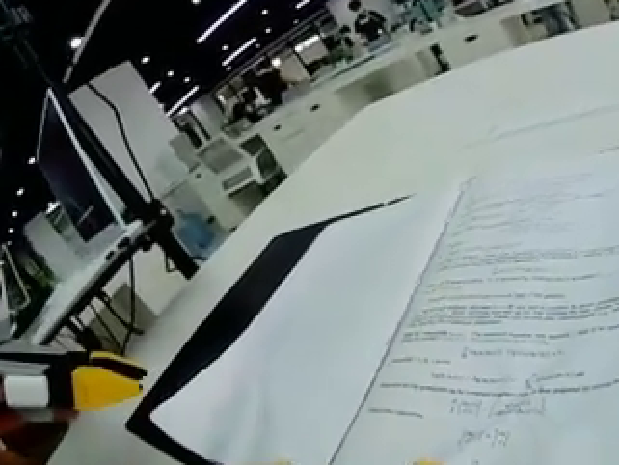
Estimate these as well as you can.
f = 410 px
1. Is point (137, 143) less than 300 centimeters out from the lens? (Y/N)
N
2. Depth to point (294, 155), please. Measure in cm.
297.4 centimeters
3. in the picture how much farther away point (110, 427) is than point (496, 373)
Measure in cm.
21.7 centimeters
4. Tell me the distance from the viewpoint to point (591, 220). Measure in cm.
21.1 centimeters
